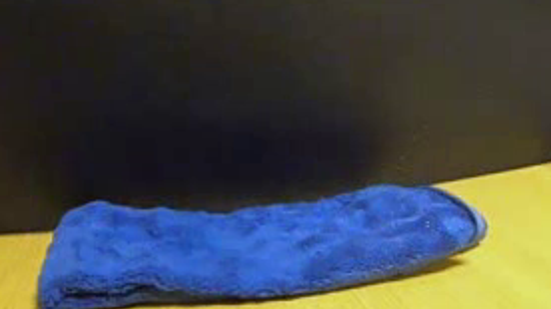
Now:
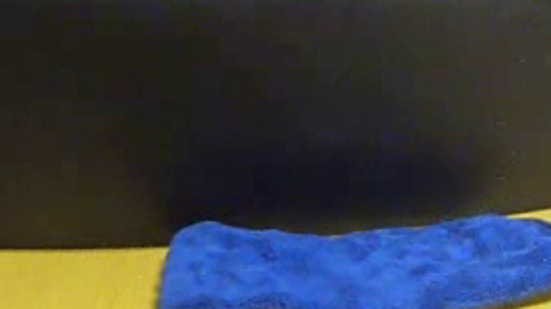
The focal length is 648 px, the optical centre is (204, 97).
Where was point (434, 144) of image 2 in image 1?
[319, 115]
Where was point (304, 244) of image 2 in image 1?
[191, 220]
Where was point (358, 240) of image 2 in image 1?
[248, 215]
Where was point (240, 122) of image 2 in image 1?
[116, 99]
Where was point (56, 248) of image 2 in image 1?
out of view
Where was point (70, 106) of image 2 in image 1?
out of view
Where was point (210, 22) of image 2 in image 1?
[79, 0]
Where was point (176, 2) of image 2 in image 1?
out of view
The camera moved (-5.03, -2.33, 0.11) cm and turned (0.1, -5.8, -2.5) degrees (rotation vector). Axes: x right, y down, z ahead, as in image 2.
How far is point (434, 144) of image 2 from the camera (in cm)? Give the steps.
Match in image 1: (319, 115)
Lens distortion: too large to triangulate
Depth ≈ 57.6 cm
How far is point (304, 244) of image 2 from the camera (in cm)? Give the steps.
Match in image 1: (191, 220)
Lens distortion: too large to triangulate
Depth ≈ 57.7 cm
